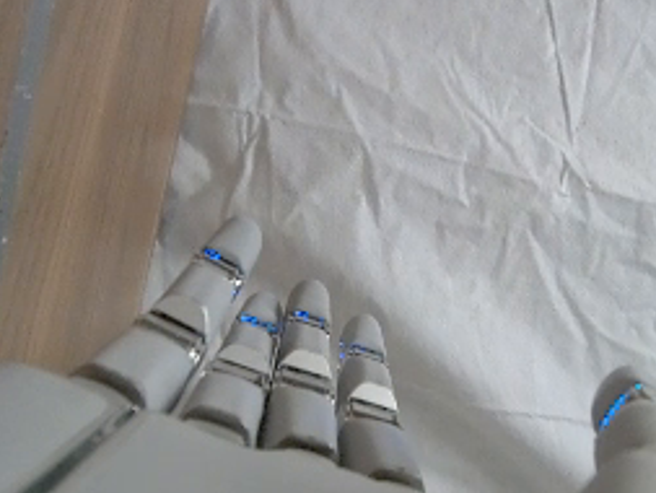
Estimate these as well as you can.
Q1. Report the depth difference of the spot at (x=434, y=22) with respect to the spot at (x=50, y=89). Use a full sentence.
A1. How much farther the spot at (x=434, y=22) is than the spot at (x=50, y=89) from the camera: 23.2 centimetres.

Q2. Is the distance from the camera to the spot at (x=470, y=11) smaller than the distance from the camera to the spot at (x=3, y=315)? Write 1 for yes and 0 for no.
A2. 0

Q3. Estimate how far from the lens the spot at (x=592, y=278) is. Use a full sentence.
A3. Along the camera's viewing axis, the spot at (x=592, y=278) is 53.0 centimetres out.

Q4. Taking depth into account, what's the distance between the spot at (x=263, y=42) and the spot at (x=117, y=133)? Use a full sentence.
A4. Measured point to point, the spot at (x=263, y=42) and the spot at (x=117, y=133) are 17.9 centimetres apart.

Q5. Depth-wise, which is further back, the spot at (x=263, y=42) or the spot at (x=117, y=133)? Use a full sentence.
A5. Measured from the camera, the farther of the spot at (x=263, y=42) and the spot at (x=117, y=133) is the spot at (x=263, y=42).

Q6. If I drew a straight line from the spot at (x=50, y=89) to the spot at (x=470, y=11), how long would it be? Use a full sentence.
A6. The estimated distance from the spot at (x=470, y=11) to the spot at (x=50, y=89) is 37.6 centimetres.

